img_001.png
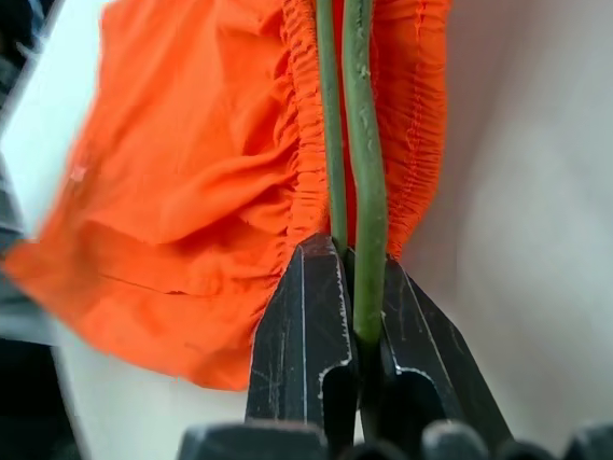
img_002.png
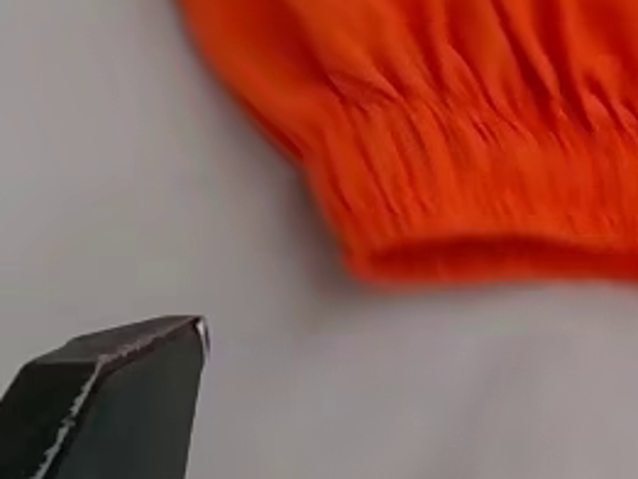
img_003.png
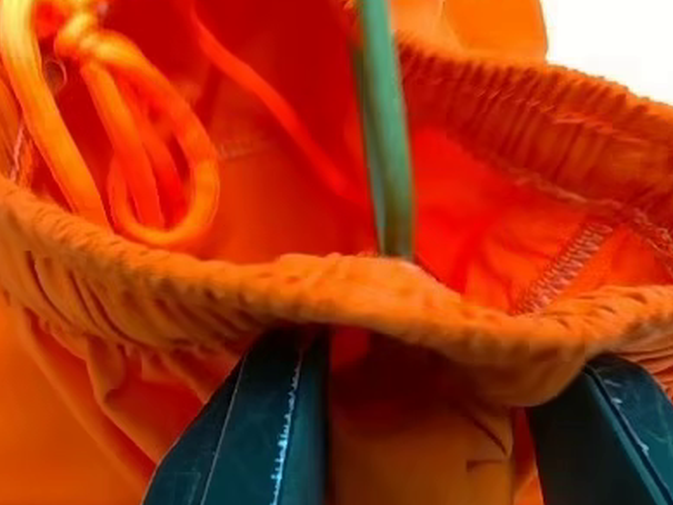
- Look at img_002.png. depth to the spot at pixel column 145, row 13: 7 in.
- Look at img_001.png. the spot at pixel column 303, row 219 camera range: 4 in.
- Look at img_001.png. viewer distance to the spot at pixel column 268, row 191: 5 in.
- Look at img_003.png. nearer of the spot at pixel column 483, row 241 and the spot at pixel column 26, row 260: The spot at pixel column 26, row 260.
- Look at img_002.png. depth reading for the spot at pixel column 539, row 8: 7 in.
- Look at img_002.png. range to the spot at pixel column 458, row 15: 7 in.
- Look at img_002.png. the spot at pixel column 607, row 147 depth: 7 in.
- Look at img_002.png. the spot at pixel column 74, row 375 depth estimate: 3 in.
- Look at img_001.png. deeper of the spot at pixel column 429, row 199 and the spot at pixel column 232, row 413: The spot at pixel column 232, row 413.
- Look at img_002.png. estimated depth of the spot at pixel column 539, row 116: 7 in.
